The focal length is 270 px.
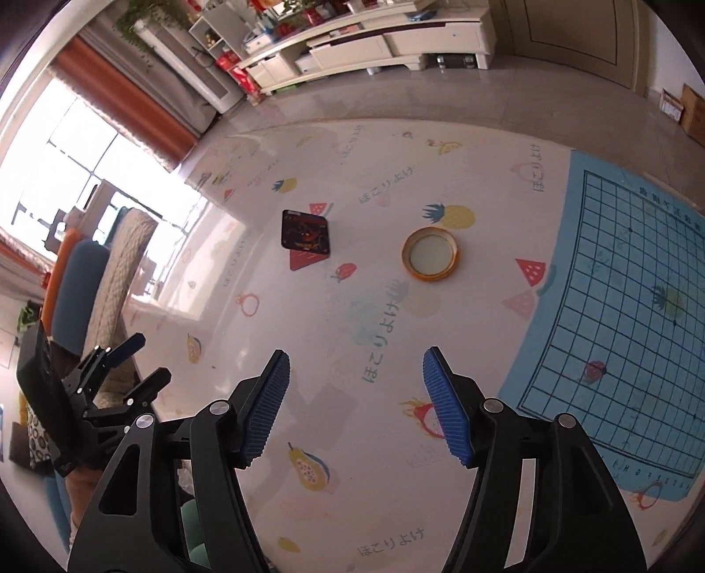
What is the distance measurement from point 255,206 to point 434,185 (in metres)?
0.313

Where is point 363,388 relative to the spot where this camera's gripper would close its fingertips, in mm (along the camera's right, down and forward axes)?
(6, 64, 127)

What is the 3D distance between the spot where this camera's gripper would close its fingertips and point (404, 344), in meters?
0.135

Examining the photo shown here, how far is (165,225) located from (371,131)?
2.183 feet

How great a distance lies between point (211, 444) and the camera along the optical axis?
0.057m

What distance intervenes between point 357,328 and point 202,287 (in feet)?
1.061

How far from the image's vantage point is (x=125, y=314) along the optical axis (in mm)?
617

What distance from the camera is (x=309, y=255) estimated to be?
34.7 centimetres

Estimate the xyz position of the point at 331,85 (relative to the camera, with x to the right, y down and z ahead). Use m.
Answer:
(-0.174, -1.400, 1.489)

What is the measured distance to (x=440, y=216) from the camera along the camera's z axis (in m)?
0.286

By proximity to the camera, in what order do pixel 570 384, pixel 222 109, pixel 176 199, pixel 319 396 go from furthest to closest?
pixel 222 109 → pixel 176 199 → pixel 319 396 → pixel 570 384

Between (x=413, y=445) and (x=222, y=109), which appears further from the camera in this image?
(x=222, y=109)

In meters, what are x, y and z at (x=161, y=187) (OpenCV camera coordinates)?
(-2.251, -1.155, 2.364)

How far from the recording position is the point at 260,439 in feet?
0.246

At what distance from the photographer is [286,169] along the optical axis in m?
0.451

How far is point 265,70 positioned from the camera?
157.9cm

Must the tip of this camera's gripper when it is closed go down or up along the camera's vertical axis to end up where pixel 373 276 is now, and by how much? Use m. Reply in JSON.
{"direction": "up", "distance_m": 0.048}

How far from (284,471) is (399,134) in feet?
1.588

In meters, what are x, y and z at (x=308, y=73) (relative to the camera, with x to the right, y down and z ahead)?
(-0.357, -1.585, 1.526)

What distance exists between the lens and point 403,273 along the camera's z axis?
0.923 feet

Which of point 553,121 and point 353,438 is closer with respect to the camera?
point 353,438

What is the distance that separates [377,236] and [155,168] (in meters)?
3.236

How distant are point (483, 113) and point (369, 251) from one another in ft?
3.403

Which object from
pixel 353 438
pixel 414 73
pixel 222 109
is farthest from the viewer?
pixel 222 109

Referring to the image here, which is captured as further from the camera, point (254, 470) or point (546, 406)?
point (254, 470)

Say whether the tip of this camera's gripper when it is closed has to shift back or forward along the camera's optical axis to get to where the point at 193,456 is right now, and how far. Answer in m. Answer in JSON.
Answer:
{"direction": "back", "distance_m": 0.078}

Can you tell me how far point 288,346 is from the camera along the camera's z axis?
31.1 centimetres
